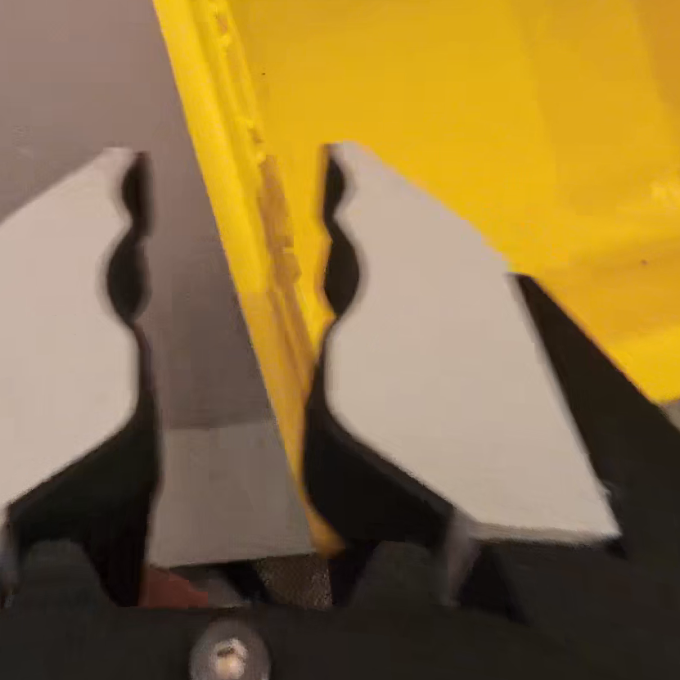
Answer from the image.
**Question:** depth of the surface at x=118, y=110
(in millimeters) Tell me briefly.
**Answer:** The surface at x=118, y=110 sits 185 mm from the camera.

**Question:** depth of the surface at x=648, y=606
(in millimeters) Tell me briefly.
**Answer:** The surface at x=648, y=606 sits 67 mm from the camera.

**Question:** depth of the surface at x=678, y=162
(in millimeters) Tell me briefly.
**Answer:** The surface at x=678, y=162 sits 207 mm from the camera.

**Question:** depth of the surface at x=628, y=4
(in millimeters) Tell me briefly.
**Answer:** The surface at x=628, y=4 sits 196 mm from the camera.

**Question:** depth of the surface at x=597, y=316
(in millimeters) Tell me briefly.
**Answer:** The surface at x=597, y=316 sits 171 mm from the camera.

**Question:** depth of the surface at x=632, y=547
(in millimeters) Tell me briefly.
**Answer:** The surface at x=632, y=547 sits 70 mm from the camera.

